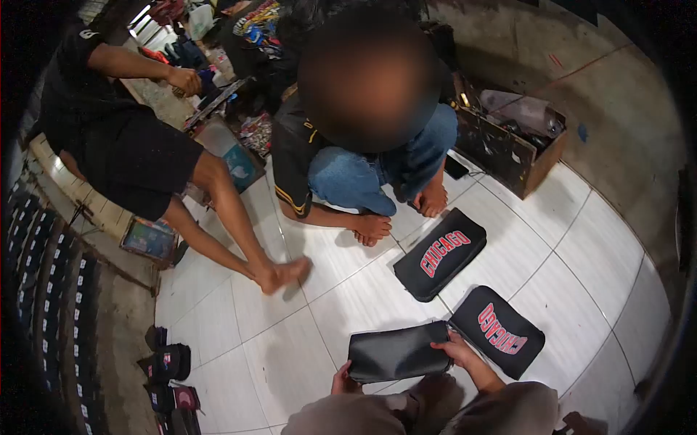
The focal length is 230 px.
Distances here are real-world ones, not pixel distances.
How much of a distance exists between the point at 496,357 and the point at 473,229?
1.312 feet

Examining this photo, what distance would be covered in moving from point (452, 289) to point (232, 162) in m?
1.473

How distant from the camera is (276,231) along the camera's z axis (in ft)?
3.461

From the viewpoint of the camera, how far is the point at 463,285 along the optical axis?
1.955ft

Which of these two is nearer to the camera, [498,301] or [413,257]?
[498,301]

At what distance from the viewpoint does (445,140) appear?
18.23 inches

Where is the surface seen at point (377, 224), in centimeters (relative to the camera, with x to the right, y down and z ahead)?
(9.2, 0.9, 79.5)

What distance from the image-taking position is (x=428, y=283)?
2.057 ft

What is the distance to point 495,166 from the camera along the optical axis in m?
0.684

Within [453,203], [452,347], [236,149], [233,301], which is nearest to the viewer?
[452,347]

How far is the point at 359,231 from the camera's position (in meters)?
0.813

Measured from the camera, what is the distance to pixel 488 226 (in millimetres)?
628

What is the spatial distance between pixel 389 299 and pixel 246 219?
1.722 feet

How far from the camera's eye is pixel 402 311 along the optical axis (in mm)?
636

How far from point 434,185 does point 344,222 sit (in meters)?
0.331

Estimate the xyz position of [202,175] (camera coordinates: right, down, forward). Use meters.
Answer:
(-0.463, -0.141, 0.573)

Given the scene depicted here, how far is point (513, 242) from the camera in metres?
0.572

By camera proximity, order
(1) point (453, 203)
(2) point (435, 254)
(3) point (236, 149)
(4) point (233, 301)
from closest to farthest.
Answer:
(2) point (435, 254)
(1) point (453, 203)
(4) point (233, 301)
(3) point (236, 149)

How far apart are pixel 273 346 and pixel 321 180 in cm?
68.8

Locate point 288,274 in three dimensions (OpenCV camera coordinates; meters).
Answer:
(-0.228, 0.190, 0.770)

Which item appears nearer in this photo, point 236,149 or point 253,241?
point 253,241

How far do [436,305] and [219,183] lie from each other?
2.484ft
